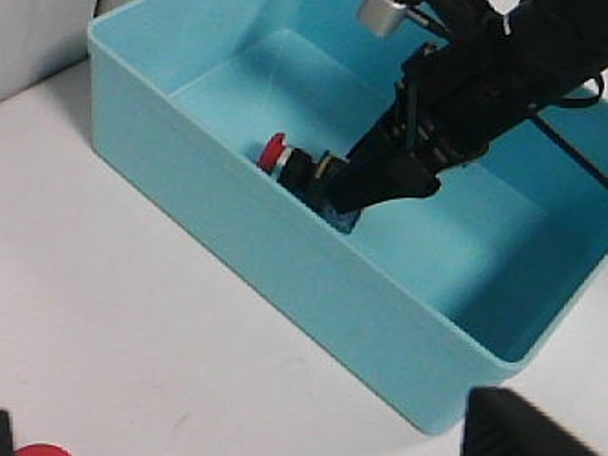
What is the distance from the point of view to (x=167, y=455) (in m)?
0.482

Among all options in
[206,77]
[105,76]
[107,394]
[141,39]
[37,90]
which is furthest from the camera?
[206,77]

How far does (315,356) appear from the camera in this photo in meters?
0.543

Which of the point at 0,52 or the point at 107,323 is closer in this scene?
the point at 107,323

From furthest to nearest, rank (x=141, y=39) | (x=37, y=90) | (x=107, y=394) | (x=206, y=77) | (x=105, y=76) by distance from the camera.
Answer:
(x=206, y=77) > (x=37, y=90) > (x=141, y=39) > (x=105, y=76) > (x=107, y=394)

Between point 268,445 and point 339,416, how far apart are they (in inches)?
1.89

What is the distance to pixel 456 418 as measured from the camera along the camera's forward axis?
0.507 metres

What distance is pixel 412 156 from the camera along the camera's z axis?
0.490 m

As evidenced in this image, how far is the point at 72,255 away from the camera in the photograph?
543mm

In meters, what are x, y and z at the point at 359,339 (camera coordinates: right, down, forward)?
(0.032, 0.064, 0.513)

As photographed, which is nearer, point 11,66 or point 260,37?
point 11,66

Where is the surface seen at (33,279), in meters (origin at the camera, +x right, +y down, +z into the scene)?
(-0.160, 0.030, 0.527)

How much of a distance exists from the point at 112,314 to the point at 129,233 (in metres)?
0.060

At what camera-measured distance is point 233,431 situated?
1.639 feet

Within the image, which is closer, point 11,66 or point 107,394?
point 107,394

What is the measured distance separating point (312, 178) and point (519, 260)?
0.523ft

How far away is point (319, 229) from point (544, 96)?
5.42 inches

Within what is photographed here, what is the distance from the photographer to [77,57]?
25.09 inches

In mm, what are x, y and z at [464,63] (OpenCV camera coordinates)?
(86, -89, 489)

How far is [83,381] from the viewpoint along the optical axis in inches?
19.50

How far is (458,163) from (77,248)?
234 mm

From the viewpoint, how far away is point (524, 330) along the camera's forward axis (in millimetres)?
585

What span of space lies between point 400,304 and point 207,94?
0.258 m
